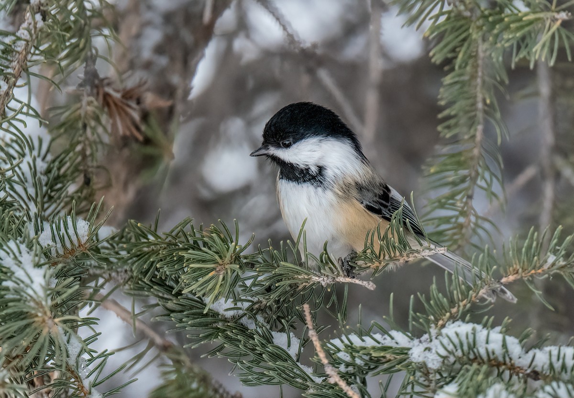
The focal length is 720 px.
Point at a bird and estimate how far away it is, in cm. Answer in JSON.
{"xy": [339, 189], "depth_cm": 31.2}
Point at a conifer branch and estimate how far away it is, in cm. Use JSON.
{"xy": [475, 149], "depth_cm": 30.1}
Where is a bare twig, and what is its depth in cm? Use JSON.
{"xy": [545, 148], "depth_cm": 33.7}
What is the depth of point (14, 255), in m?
0.205
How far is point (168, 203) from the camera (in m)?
0.414
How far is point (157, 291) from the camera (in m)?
0.241
